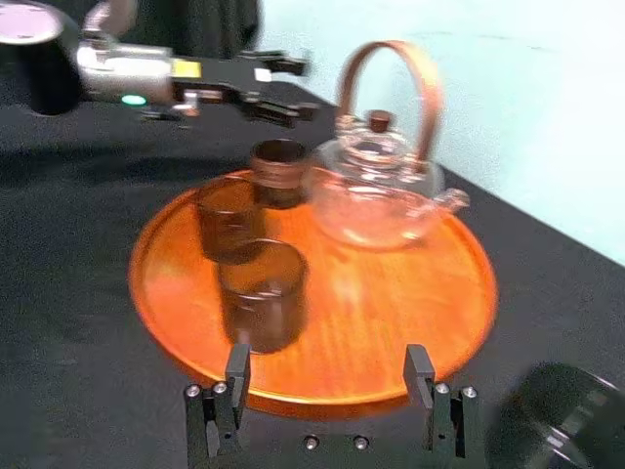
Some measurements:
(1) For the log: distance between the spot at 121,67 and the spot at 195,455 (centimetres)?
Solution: 36.3 cm
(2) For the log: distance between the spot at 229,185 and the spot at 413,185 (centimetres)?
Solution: 17.9 cm
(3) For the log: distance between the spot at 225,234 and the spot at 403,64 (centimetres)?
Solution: 42.7 cm
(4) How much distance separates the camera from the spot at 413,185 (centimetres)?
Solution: 35.7 cm
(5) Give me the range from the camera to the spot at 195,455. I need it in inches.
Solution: 5.2 in
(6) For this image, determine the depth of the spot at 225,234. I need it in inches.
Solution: 13.5 in
